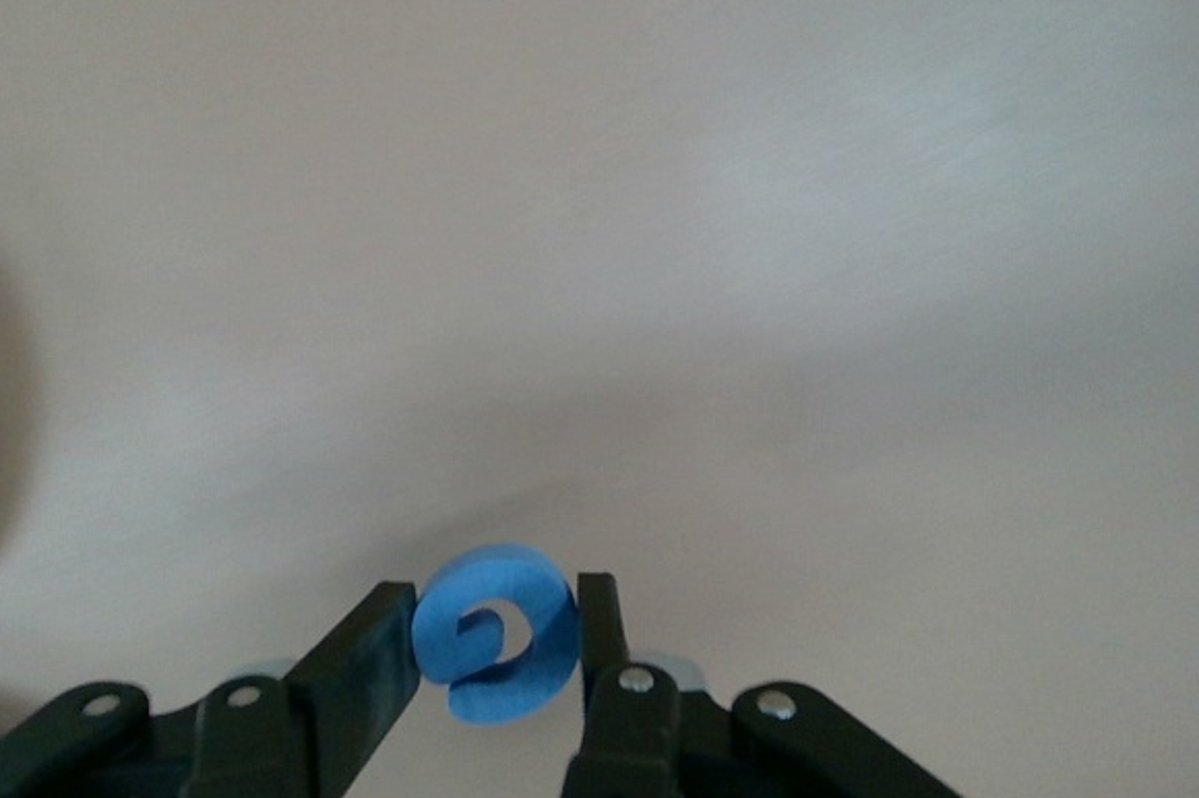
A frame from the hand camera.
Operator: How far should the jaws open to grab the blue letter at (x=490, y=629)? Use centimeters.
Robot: 3
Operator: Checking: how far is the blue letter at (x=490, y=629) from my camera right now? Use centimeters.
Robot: 16
